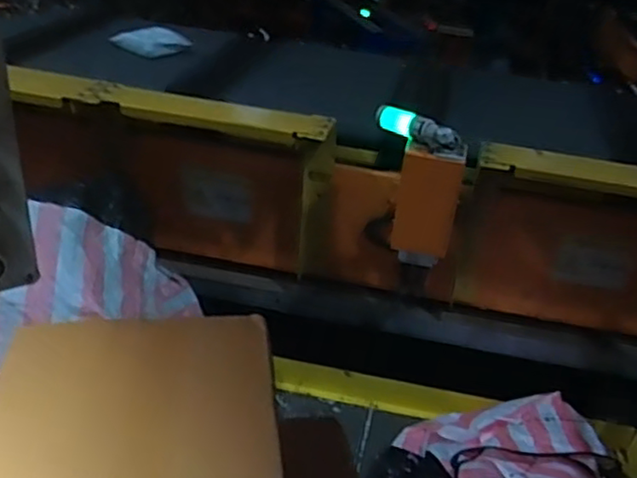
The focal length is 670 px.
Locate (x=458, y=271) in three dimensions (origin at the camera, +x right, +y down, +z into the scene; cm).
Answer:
(38.4, 8.9, 180.4)

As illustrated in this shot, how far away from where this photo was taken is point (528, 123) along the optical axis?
1.670 m

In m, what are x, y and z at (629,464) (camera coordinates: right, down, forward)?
(0.867, 0.629, 1.811)

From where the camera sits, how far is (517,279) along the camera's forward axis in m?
1.837

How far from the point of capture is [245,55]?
6.411 feet

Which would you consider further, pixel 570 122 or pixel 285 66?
pixel 285 66

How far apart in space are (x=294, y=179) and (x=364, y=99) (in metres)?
0.350

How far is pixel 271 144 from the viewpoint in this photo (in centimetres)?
163.7

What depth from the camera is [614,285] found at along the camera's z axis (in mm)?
1766

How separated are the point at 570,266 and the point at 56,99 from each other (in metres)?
1.378

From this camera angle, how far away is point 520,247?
176.6cm

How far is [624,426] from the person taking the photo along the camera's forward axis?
6.128 feet

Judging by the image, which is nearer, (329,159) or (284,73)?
(329,159)

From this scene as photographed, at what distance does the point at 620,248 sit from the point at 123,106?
1.313m

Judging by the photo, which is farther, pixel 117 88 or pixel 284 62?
pixel 284 62

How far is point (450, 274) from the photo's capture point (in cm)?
181.3

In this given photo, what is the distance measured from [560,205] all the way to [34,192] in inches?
48.64

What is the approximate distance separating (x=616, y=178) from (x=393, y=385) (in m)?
0.867

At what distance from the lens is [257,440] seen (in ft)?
1.062

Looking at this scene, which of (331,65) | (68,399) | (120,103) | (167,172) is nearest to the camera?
(68,399)

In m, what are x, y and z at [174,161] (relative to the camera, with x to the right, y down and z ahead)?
(-0.380, -0.205, 1.781)

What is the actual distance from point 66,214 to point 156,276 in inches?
11.26

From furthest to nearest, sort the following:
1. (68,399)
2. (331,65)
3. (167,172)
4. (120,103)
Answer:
(331,65), (167,172), (120,103), (68,399)
